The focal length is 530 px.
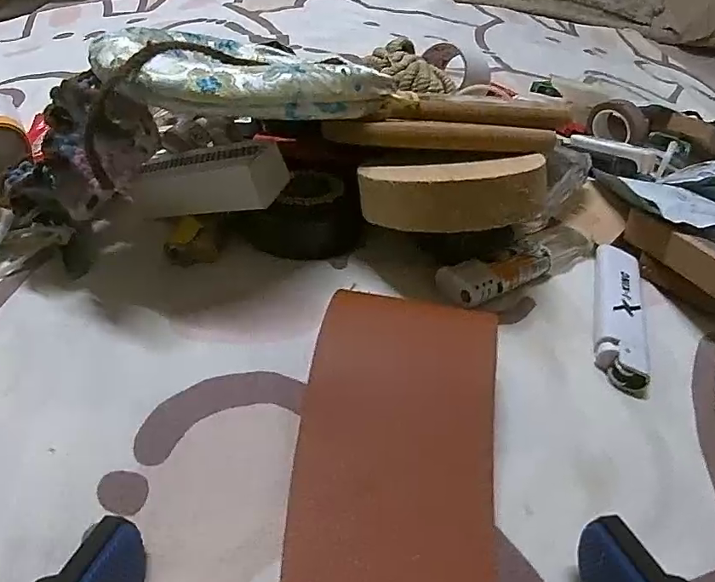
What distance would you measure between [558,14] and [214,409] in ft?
3.110

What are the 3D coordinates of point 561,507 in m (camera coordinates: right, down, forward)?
(0.053, 0.054, 0.119)

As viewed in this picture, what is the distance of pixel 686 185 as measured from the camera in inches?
9.34

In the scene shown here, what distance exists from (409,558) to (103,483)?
7.6 cm

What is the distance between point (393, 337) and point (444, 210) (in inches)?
1.90

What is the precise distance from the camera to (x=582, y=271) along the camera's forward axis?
203 millimetres

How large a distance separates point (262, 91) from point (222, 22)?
418 mm

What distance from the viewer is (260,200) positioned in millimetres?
176

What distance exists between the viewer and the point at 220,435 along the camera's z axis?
0.127 meters

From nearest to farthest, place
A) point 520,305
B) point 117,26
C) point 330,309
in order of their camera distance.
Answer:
point 330,309
point 520,305
point 117,26

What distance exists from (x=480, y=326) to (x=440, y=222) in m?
0.039

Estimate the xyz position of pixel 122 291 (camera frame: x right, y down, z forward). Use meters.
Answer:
(-0.081, -0.002, 0.168)

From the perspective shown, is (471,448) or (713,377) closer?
(471,448)

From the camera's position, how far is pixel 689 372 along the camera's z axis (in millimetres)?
165

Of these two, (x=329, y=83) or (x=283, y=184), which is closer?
(x=329, y=83)

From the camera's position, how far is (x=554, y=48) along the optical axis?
57.9 cm

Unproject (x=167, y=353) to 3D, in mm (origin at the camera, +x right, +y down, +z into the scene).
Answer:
(-56, 17, 148)

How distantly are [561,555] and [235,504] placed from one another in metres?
0.080

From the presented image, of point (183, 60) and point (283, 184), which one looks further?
point (283, 184)

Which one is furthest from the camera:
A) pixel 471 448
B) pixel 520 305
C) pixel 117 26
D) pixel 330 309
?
pixel 117 26

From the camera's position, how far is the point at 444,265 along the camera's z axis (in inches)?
7.66

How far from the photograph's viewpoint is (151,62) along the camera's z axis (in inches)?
5.25

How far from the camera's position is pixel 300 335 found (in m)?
0.159
